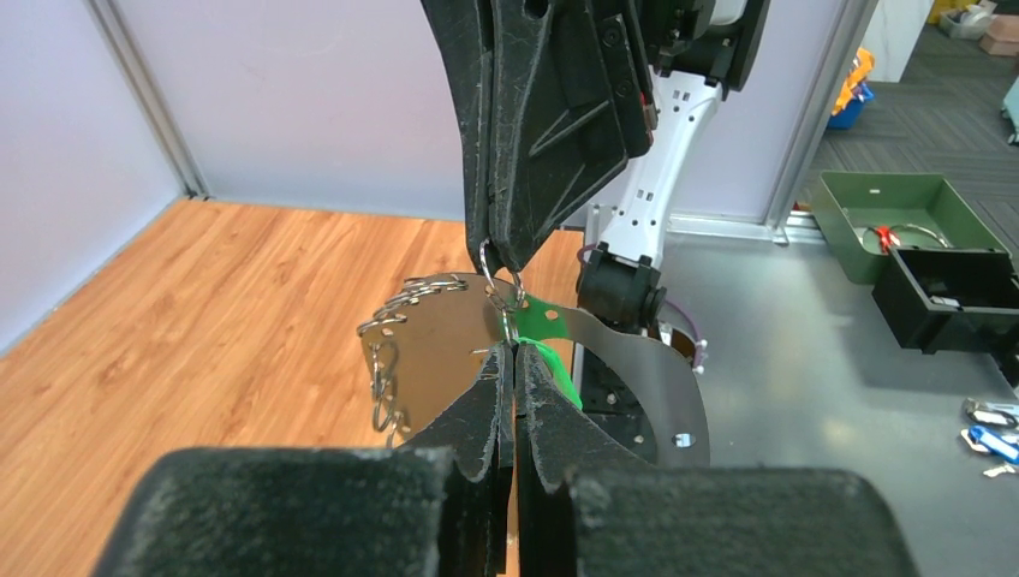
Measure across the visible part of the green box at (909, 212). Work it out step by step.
Actual size: about 20.8 cm
Opposite edges: (824, 233), (964, 200)
Size in the image = sqrt((964 - 824)^2 + (233 - 200)^2) = 144 px
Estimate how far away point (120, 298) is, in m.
0.716
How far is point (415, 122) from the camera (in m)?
0.814
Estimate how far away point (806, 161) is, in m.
0.749
